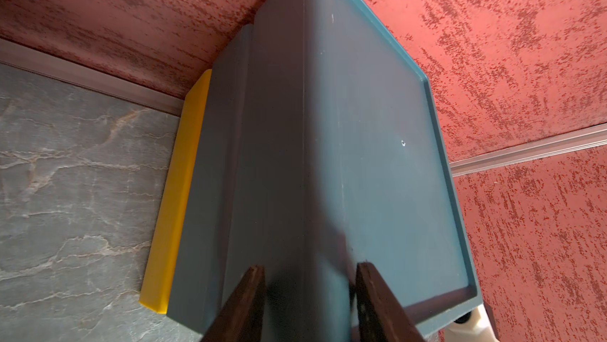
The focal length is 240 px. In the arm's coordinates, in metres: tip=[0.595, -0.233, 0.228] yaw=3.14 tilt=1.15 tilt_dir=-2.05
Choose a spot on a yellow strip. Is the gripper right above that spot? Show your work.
Yellow strip: at (157, 283)
Spot straight below the gripper: (311, 275)
Gap right in the image ≈ -0.007 m
Gap up in the image ≈ -0.006 m
Image right, in the arm's axes = (cos(yaw), sin(yaw)) = (cos(3.14), sin(3.14)) = (-1.000, 0.002)
Image up, in the arm's axes = (-sin(yaw), cos(yaw)) = (-0.002, -1.000)
Move = gap right · image right + gap up · image up = -0.007 · (-1.000, 0.002) + (-0.006) · (-0.002, -1.000) = (0.007, 0.006) m
Goal = tip + move = (0.595, -0.233) + (0.007, 0.006) = (0.602, -0.227) m
Length of the move = √(0.007² + 0.006²) = 0.009 m
Lined up (within 0.02 m)? 0.009 < 0.02, so yes
